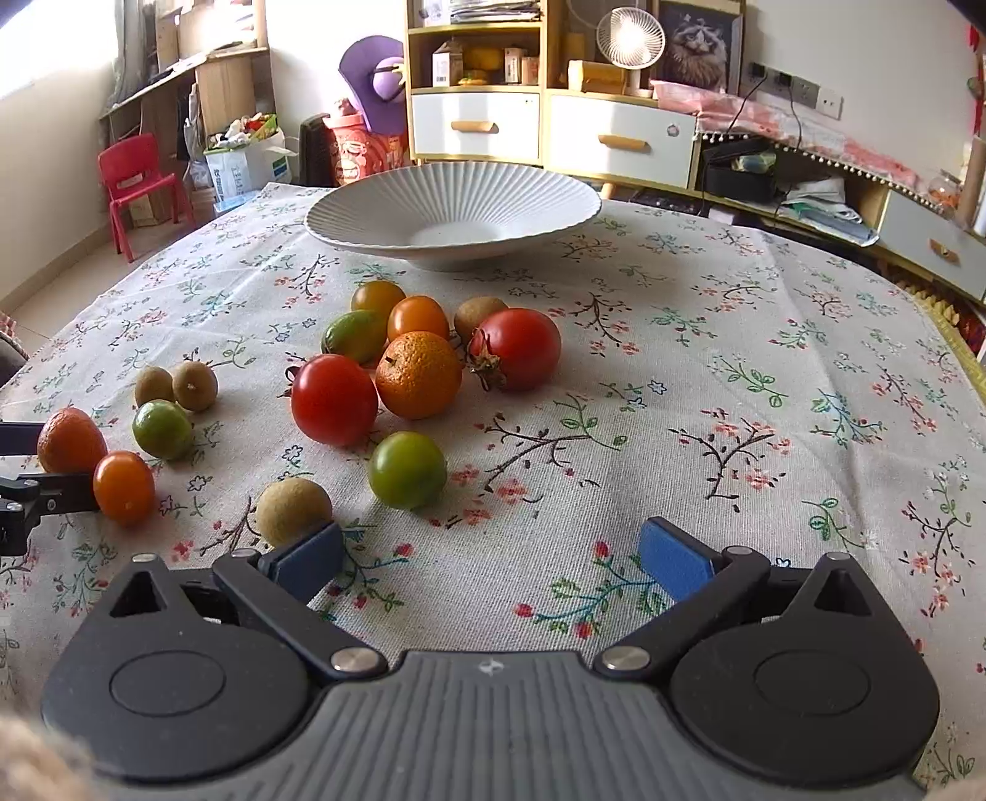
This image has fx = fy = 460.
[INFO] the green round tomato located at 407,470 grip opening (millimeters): 27
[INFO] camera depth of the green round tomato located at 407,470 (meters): 0.149
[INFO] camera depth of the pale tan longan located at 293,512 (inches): 5.5
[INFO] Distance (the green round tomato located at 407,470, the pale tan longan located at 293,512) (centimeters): 4.1
